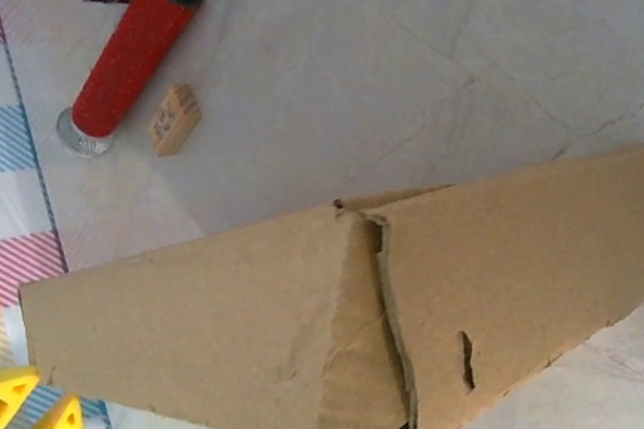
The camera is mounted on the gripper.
Query: Would it be wrong to say the small wooden block at 177,116 is in the right half of the picture?
Result: Yes
Query: For a person standing where the camera is and facing the same way, which hand, left or right, is nearer to the small wooden block at 177,116?
Result: Left
